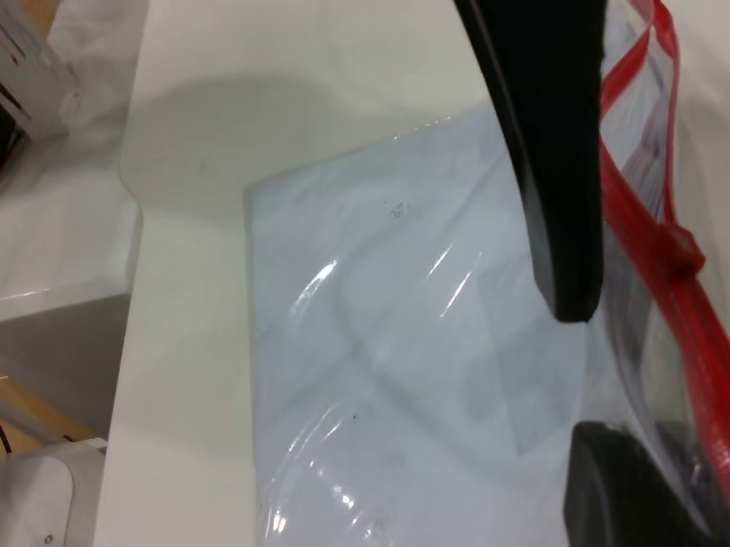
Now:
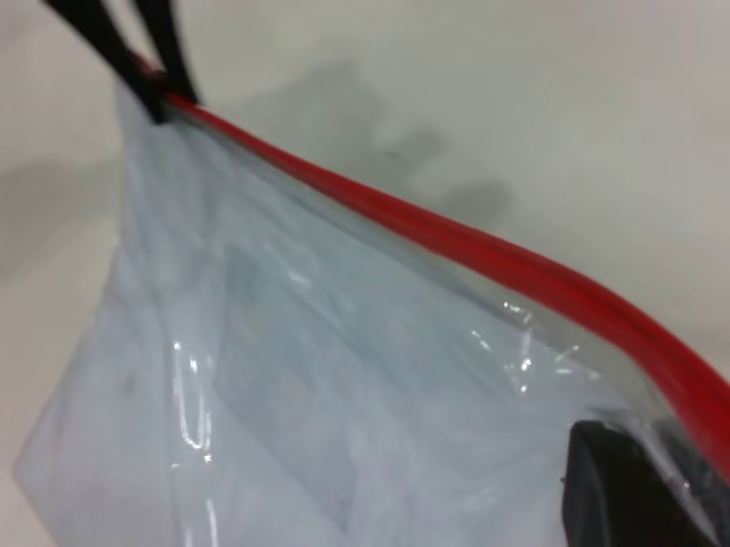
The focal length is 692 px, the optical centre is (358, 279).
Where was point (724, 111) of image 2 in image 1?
out of view
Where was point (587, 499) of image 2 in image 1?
on the gripper
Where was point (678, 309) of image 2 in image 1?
out of view
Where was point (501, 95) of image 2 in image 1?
out of view
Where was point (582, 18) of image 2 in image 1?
out of view
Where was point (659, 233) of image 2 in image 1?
out of view
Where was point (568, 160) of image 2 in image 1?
out of view
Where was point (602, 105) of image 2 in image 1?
out of view
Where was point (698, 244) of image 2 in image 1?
out of view
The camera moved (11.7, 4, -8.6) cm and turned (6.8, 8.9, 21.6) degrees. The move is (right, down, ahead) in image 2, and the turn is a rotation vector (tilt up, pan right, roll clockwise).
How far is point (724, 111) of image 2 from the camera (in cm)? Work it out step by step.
Match in image 1: out of view, so can't triangulate
Depth ≈ 31.3 cm
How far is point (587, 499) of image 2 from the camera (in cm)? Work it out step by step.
Match in image 1: it moves with the camera, so can't triangulate
Depth ≈ 10.8 cm
